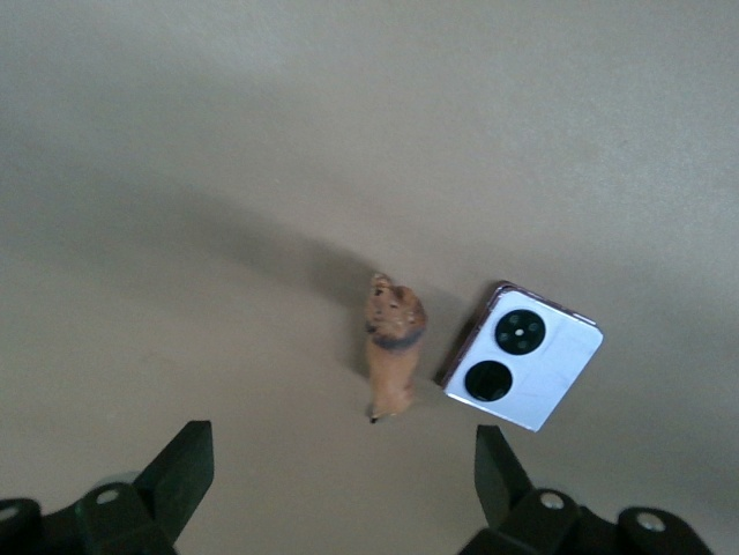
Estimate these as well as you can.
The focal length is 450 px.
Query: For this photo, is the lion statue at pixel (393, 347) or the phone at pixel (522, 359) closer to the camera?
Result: The lion statue
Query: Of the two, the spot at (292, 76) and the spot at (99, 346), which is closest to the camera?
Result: The spot at (292, 76)
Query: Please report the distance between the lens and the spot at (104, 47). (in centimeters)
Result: 25.3 cm
